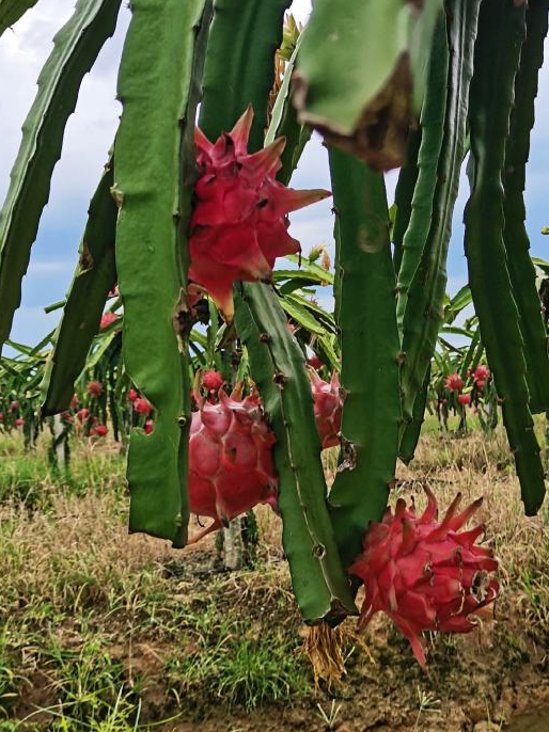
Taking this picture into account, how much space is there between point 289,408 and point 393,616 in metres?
0.16

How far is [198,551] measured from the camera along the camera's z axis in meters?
4.00

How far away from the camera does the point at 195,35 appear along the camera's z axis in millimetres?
429

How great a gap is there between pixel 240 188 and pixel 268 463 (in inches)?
8.3

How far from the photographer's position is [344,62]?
0.23 m

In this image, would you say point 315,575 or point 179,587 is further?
point 179,587

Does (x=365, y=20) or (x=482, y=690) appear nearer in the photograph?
(x=365, y=20)

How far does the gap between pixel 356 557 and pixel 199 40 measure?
1.14 feet

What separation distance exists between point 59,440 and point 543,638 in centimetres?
312

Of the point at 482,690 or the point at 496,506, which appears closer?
the point at 482,690

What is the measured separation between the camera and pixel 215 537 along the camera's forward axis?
3.88 m

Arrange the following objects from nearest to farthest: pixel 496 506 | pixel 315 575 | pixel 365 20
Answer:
pixel 365 20
pixel 315 575
pixel 496 506

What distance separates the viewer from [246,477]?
0.60 m

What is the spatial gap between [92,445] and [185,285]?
679 centimetres

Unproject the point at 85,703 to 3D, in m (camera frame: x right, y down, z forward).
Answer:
(-0.59, 1.07, 2.74)

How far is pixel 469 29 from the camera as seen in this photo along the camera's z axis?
0.74m

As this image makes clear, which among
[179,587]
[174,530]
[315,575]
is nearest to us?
[174,530]

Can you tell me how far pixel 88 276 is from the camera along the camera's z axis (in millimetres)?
564

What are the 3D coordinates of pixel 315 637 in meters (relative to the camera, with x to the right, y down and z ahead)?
(0.03, 0.22, 0.69)

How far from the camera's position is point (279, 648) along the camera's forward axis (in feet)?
9.71

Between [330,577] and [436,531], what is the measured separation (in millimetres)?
95

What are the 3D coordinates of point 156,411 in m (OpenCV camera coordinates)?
(-0.06, 0.02, 0.43)

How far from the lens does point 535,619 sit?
3.10m
